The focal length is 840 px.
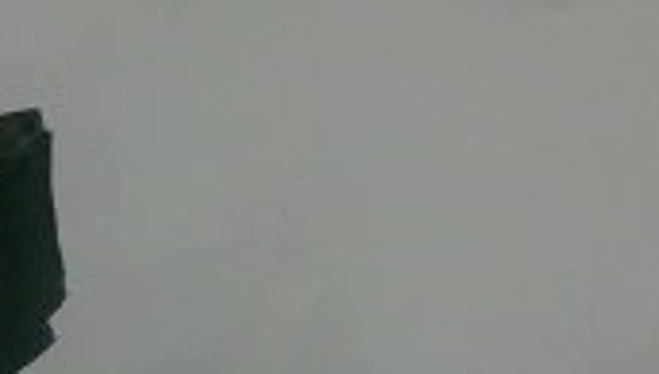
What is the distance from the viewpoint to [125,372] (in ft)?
0.62

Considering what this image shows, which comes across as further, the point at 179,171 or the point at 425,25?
the point at 425,25

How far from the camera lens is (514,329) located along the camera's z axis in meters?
0.20

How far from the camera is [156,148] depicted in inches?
9.43

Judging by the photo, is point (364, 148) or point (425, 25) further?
point (425, 25)

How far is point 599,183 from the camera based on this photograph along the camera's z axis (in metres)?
0.23

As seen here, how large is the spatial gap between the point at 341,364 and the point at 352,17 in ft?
0.45

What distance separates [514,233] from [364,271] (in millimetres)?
42

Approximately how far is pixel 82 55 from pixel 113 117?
1.30 inches

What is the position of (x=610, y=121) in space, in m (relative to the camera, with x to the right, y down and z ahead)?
(0.086, -0.020, 0.249)

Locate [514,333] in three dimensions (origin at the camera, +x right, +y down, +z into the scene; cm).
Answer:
(4.4, 3.4, 19.7)

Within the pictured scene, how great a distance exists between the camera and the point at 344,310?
20.1 cm

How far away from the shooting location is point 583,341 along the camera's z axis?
0.640 feet

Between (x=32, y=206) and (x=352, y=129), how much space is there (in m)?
0.16

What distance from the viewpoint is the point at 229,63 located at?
0.27m

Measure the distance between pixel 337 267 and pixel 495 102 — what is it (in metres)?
0.08

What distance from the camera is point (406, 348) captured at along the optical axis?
194mm

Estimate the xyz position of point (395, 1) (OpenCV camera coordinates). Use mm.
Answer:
(24, -66, 293)

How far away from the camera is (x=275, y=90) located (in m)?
0.26

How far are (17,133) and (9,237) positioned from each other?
0.035ft
